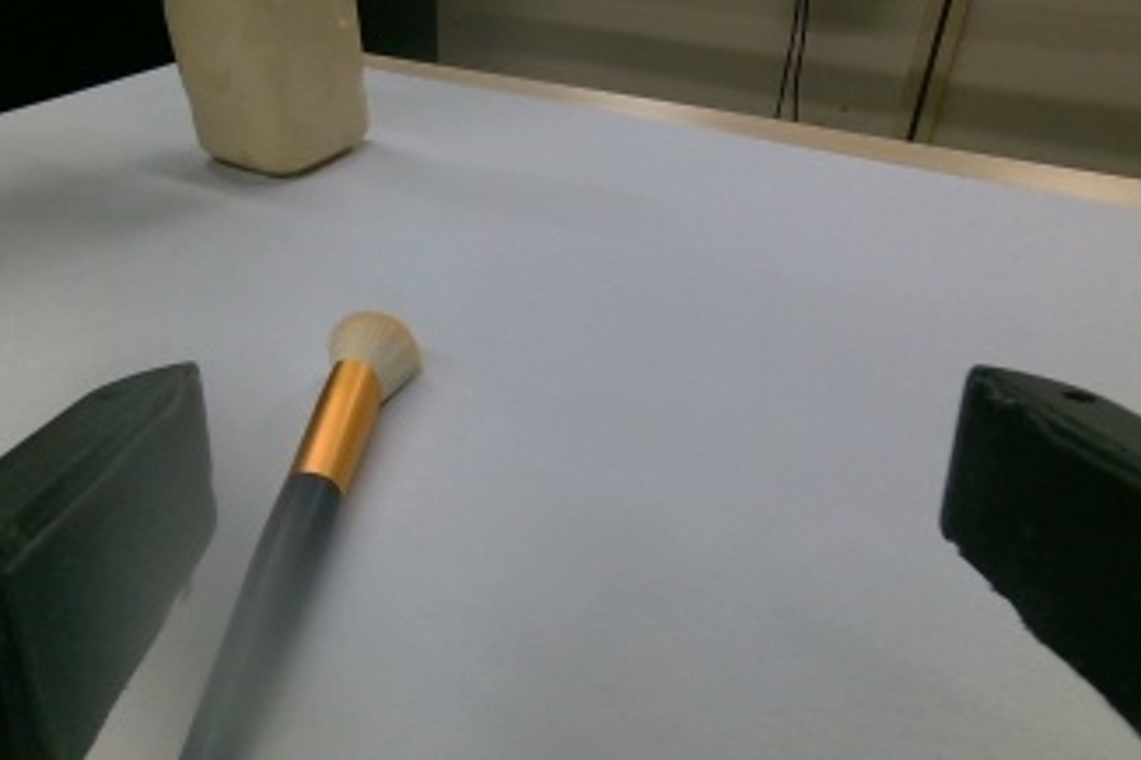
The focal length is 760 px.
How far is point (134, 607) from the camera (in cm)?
7.4
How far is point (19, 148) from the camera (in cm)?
47.7
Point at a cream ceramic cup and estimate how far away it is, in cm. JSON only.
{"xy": [257, 1], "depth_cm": 36.6}
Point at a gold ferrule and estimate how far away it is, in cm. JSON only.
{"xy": [330, 453], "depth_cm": 21.6}
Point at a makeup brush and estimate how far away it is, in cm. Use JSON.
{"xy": [369, 344], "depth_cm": 25.0}
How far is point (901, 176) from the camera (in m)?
0.399
